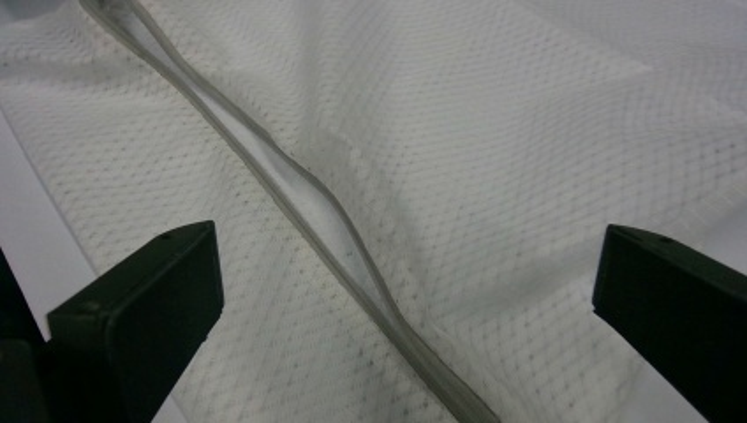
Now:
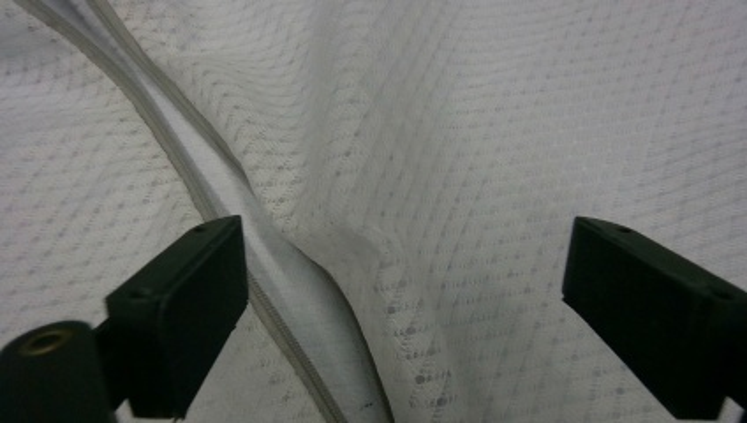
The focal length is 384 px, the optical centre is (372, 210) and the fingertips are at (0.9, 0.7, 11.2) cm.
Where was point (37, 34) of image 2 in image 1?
[131, 62]
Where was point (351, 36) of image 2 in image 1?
[326, 52]
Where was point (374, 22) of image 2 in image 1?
[339, 41]
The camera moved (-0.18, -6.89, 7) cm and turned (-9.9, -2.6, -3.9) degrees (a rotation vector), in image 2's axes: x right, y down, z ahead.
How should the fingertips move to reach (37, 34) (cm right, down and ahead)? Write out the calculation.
Same point in image 1: (131, 62)
Lens distortion: small
Without the rotation = (131, 62) rotated by (9.9, 2.6, 3.9) degrees = (148, -32)
Disparity in x = 148 - 37 = 111 px
Pixels from centre = 148 - 372 = -224 px
Depth = (focal length · move right - pixels from centre · move ahead) / disparity = (384 · (-0.18) - (-224) · 7) / 111 = (-69.12 - (-1568)) / 111 = 1498.88 / 111 = 13.5 cm
Right of the camera ≈ -11.9 cm
Down from the camera ≈ -6.3 cm
Offset = (right, down, depth) - fingertips = (-11.9, -6.3, 13.5) - (0.9, 0.7, 11.2) = (-12.8, -7.0, 2.3) cm
Would closing now pinch that exact spot? no
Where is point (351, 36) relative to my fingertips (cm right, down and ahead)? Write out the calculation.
Same point in image 1: (326, 52)
Lens distortion: small
Without the rotation = (326, 52) rotated by (9.9, 2.6, 3.9) degrees = (354, -34)
Disparity in y = -34 - 36 = -70 px
Pixels from centre = -34 - 210 = -244 px
Depth = (focal length · move down - pixels from centre · move ahead) / disparity = (384 · (-6.89) - (-244) · 7) / (-70) = (-2645.76 - (-1708)) / (-70) = -937.76 / (-70) = 13.4 cm
Right of the camera = (x - centre x) · depth / focal length = (351 - 372) · 13.4 / 384 = -0.7 cm
Down from the camera = (y - centre y) · depth / focal length = (36 - 210) · 13.4 / 384 = -6.1 cm
Offset = (right, down, depth) - fingertips = (-0.7, -6.1, 13.4) - (0.9, 0.7, 11.2) = (-1.6, -6.8, 2.2) cm
Would closing now pinch that exact spot? no
